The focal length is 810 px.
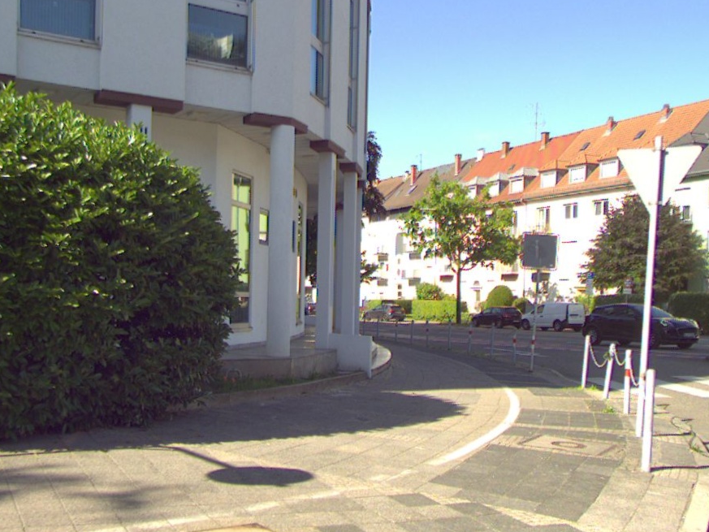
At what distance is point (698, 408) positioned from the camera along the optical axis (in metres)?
12.7

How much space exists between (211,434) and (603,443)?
3.87m

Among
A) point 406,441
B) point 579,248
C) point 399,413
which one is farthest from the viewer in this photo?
point 579,248

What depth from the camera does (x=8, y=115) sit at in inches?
278

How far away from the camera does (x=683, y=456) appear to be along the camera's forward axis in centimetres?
799

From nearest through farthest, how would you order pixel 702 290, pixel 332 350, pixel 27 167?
pixel 27 167, pixel 332 350, pixel 702 290

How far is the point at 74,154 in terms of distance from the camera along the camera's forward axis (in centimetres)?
728

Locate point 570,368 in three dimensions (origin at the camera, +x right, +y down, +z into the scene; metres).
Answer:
(5.18, 2.43, 20.56)

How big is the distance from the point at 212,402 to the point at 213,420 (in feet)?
3.90

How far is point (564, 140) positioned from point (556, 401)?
6834 centimetres

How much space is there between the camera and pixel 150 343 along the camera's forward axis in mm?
7697

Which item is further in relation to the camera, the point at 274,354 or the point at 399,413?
the point at 274,354

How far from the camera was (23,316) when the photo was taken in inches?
260

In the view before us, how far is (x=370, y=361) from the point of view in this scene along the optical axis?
48.1 ft

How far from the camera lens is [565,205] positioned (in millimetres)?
69603

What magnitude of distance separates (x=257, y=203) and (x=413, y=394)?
4723mm

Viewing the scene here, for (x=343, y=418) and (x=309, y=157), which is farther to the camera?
(x=309, y=157)

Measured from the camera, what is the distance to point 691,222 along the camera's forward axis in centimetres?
5933

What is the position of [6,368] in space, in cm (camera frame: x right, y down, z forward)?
(-302, 85, 663)

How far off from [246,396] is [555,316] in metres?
44.5

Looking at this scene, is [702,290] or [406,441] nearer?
[406,441]

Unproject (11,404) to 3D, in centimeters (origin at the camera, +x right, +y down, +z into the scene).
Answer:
(-295, 114, 657)

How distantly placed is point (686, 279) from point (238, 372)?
50.7 metres
